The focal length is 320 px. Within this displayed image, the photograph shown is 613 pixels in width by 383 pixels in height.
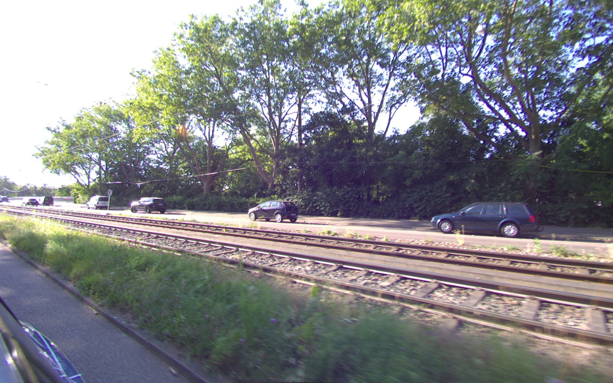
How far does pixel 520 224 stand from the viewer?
1310cm

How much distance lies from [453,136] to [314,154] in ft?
32.9

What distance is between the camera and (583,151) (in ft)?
51.9

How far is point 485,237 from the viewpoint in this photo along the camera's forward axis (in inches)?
521

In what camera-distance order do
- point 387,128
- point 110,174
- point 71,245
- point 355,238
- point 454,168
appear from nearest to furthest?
point 71,245, point 355,238, point 454,168, point 387,128, point 110,174

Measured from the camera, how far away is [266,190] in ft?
111

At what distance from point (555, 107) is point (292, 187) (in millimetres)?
19250

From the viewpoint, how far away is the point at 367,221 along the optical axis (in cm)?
2142

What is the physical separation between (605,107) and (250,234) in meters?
19.7

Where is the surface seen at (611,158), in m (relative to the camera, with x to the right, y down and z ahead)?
(14.24, -1.45, 14.65)

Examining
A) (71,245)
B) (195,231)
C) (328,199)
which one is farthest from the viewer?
(328,199)

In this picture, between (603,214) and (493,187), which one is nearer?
(603,214)

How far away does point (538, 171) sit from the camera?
1650cm

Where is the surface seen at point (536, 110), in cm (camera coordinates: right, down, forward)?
(1371, -453, 1857)

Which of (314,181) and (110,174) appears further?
(110,174)

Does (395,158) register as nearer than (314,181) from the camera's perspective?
Yes

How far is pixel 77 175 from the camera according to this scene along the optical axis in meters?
64.3

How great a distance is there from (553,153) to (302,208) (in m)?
17.2

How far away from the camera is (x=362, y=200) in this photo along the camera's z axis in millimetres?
24561

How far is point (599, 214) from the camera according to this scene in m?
15.9

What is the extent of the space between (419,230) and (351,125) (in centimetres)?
1287

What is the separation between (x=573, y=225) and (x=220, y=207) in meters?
29.5

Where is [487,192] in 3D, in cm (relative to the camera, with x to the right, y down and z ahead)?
(1109, 11, 1904)
